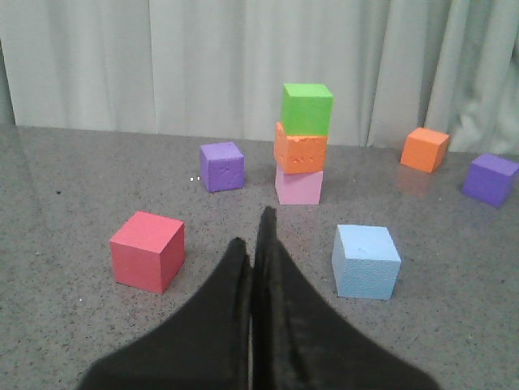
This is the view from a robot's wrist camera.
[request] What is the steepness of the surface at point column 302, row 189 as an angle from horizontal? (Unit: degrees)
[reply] 88
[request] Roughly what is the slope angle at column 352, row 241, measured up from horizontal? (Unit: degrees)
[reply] 1
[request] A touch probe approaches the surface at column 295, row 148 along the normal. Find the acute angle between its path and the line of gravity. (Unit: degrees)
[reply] 89
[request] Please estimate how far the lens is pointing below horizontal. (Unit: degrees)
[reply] 31
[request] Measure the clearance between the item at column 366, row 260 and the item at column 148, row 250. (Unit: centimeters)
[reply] 17.9
